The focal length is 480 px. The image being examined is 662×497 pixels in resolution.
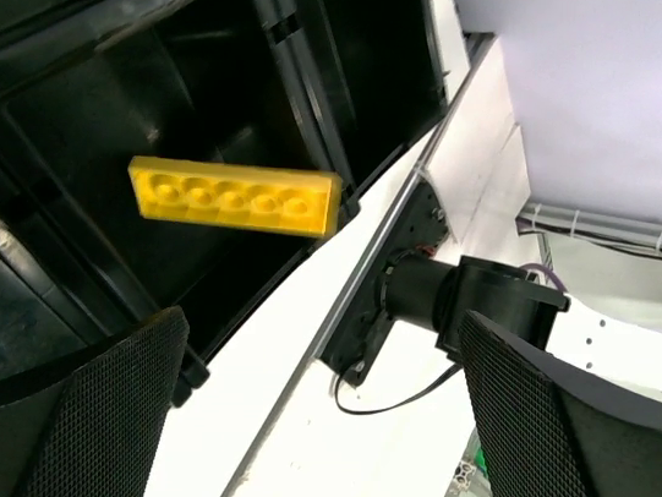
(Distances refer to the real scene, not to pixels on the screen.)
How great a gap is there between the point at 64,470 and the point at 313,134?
0.179 metres

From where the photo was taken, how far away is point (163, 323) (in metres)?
0.133

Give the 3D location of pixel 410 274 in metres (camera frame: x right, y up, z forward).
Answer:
(0.070, -0.023, 0.422)

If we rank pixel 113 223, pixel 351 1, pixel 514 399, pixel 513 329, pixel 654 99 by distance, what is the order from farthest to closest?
pixel 654 99 > pixel 513 329 > pixel 351 1 > pixel 113 223 > pixel 514 399

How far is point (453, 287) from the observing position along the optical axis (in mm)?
391

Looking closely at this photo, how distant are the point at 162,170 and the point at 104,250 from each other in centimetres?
6.3

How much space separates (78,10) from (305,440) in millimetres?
366

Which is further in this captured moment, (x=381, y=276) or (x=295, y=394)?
(x=381, y=276)

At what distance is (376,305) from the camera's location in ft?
1.442

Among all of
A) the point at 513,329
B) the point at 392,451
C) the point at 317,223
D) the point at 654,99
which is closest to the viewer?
the point at 317,223

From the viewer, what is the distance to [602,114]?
0.528 meters

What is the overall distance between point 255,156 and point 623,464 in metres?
0.240

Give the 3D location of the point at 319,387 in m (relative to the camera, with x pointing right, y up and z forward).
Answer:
(-0.009, -0.121, 0.414)

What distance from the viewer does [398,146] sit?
1.158 feet

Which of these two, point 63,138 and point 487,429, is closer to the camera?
point 487,429

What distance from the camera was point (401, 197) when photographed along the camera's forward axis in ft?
1.467

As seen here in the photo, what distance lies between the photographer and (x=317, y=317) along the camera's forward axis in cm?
39.5

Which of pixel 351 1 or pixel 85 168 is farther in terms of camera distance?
pixel 351 1

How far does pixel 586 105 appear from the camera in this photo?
1.735 feet

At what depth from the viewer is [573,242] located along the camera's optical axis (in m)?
0.927

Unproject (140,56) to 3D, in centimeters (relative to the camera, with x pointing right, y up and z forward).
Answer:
(-9.3, 9.4, 23.6)

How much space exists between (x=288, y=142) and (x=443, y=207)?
0.300 meters

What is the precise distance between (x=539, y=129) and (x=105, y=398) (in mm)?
611
